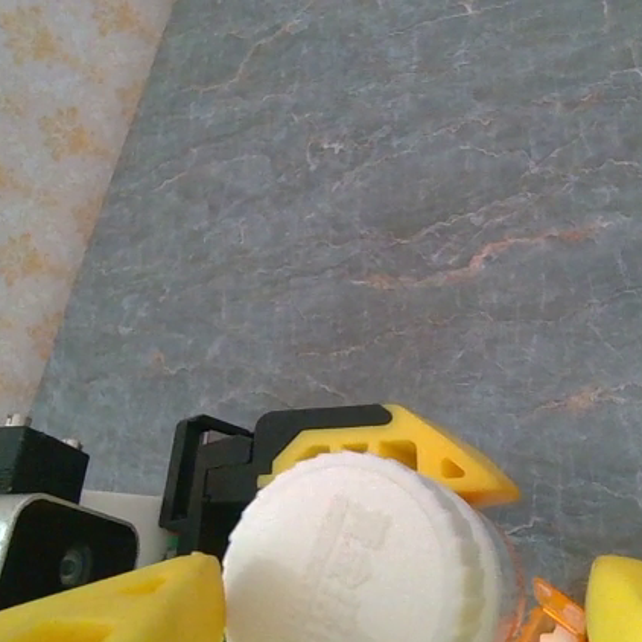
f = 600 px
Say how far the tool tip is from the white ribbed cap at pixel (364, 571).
8 millimetres
